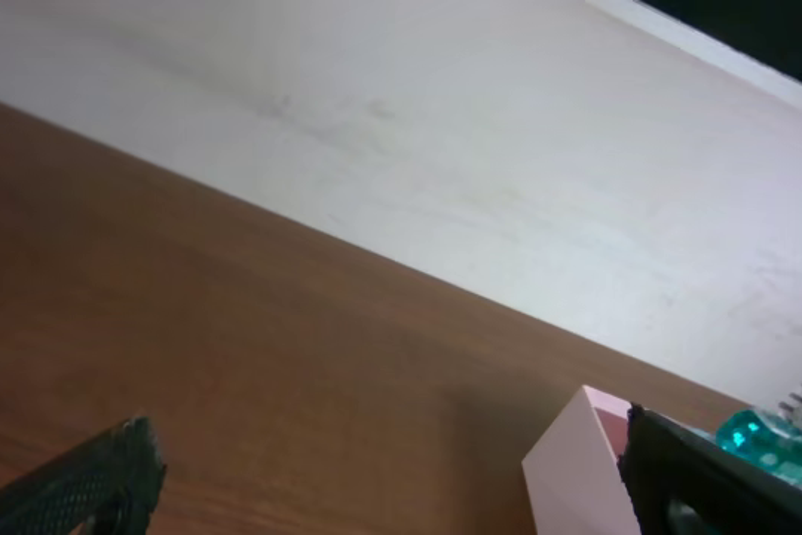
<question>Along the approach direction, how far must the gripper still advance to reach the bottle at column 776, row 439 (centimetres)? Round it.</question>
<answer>18</answer>
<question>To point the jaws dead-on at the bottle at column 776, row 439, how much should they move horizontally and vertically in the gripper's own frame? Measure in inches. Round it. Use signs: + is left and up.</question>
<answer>(-10, -7)</answer>
